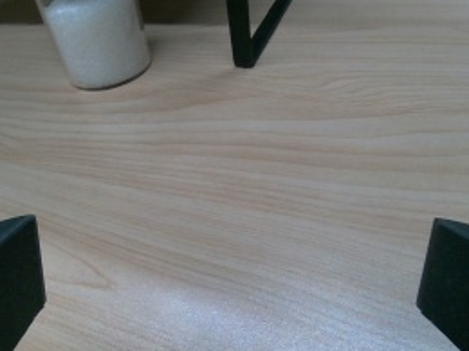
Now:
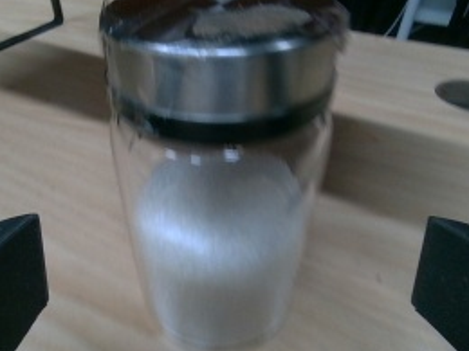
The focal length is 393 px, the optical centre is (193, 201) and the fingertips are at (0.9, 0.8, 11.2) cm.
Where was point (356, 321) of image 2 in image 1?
[185, 64]
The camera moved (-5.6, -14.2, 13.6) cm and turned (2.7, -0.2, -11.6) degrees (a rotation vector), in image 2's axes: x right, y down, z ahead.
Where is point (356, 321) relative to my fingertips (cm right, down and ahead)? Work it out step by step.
Match in image 1: (185, 64)
Lens distortion: small
With the camera's turn undone = (185, 64) rotated by (-2.7, 0.2, 11.6) degrees = (212, 86)
Parallax in y = 86 - 321 = -235 px
Pixels from centre = 86 - 201 = -115 px
Depth = (focal length * move down - pixels from centre * move ahead) / parallax = (393 * (-14.2) - (-115) * 13.6) / (-235) = (-5580.6 - (-1564)) / (-235) = -4016.6 / (-235) = 17.1 cm
Right of the camera = (x - centre x) * depth / focal length = (356 - 193) * 17.1 / 393 = 7.1 cm
Down from the camera = (y - centre y) * depth / focal length = (321 - 201) * 17.1 / 393 = 5.2 cm
Offset = (right, down, depth) - fingertips = (7.1, 5.2, 17.1) - (0.9, 0.8, 11.2) = (6.2, 4.4, 5.9) cm
Between the fingers? no
